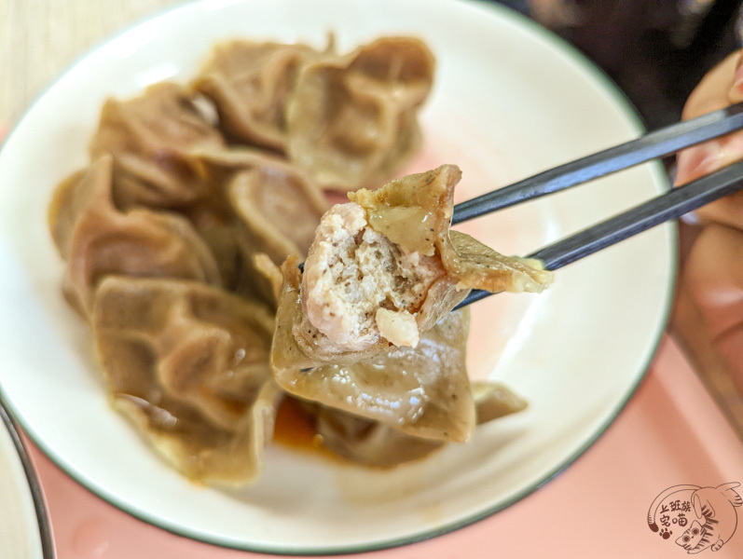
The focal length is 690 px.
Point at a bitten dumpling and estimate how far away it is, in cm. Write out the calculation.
Location: (395, 269)
Endpoints: (280, 312), (468, 236)
Size in the image = sqrt((468 - 280)^2 + (312 - 236)^2) = 203 px
Actual size ≈ 3.8 cm
Depth = focal length * actual size / size in the image = 690 * 3.8 / 203 = 12.9 cm
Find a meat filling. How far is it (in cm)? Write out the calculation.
Location: (364, 282)
Endpoints: (323, 217), (410, 346)
Size in the image = sqrt((410 - 323)^2 + (346 - 217)^2) = 156 px
Actual size ≈ 2.9 cm
Depth = focal length * actual size / size in the image = 690 * 2.9 / 156 = 12.8 cm
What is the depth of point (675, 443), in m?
0.180
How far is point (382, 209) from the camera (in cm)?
13.1
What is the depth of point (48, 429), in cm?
18.7
